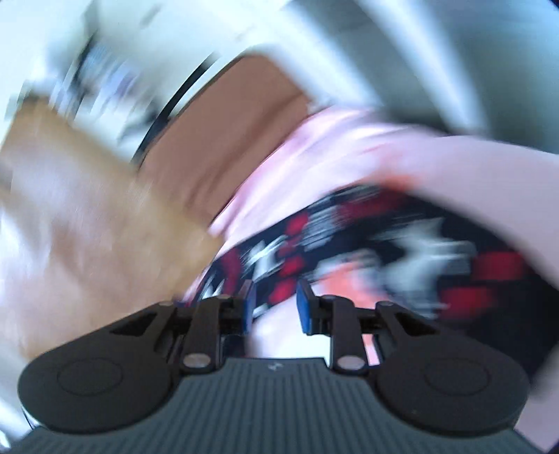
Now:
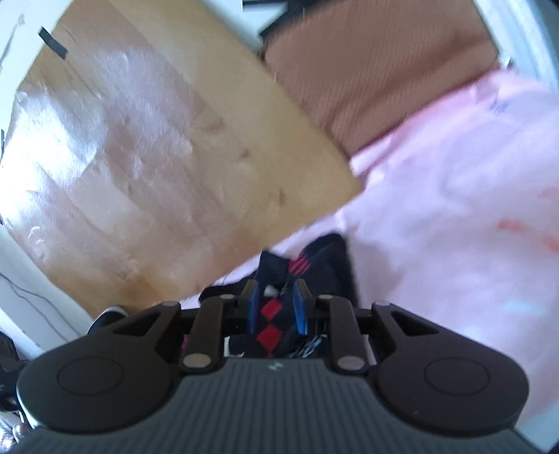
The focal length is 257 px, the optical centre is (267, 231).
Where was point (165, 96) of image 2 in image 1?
[87, 208]
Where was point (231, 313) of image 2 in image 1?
on the gripper
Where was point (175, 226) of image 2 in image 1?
[116, 299]
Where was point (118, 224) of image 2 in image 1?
[76, 305]
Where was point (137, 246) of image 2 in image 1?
[94, 320]
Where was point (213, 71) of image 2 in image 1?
[113, 185]
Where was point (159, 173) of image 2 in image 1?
[96, 263]
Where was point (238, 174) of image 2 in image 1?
[148, 253]
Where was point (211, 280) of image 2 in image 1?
hidden
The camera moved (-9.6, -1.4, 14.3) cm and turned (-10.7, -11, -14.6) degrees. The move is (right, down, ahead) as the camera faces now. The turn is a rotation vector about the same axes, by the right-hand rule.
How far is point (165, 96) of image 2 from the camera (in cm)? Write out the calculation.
In image 1: (87, 208)
Lens distortion: too large to triangulate
Depth by eye ≈ 30.4 cm
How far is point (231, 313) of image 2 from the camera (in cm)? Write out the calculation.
In image 1: it moves with the camera, so can't triangulate
Depth by eye ≈ 9.2 cm
